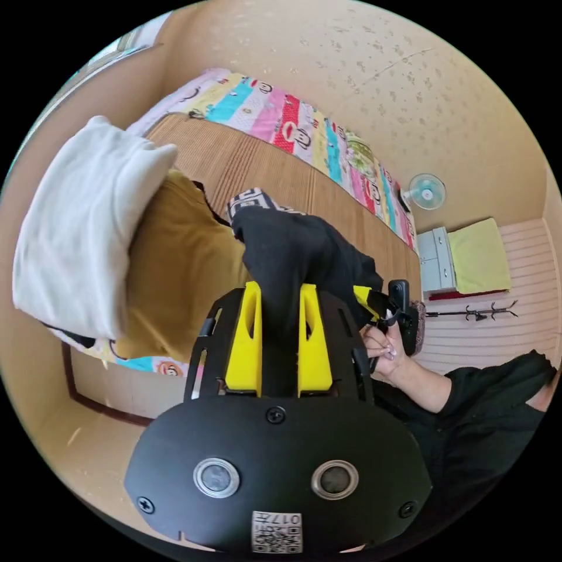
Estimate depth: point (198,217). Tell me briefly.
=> Around 25.2 centimetres.
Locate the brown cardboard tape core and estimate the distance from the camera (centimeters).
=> There isn't a brown cardboard tape core in this view.
